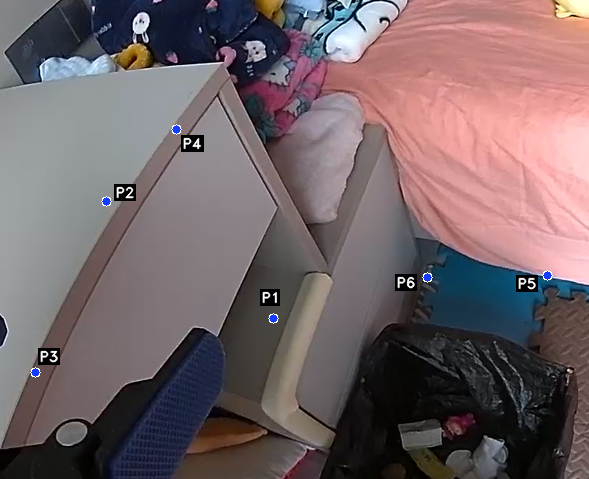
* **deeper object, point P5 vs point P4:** Point P5.
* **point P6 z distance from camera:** 1042mm.
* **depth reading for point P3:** 266mm.
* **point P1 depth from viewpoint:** 609mm.
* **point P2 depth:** 329mm.
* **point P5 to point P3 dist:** 884mm.
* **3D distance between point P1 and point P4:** 317mm.
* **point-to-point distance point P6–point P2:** 843mm.
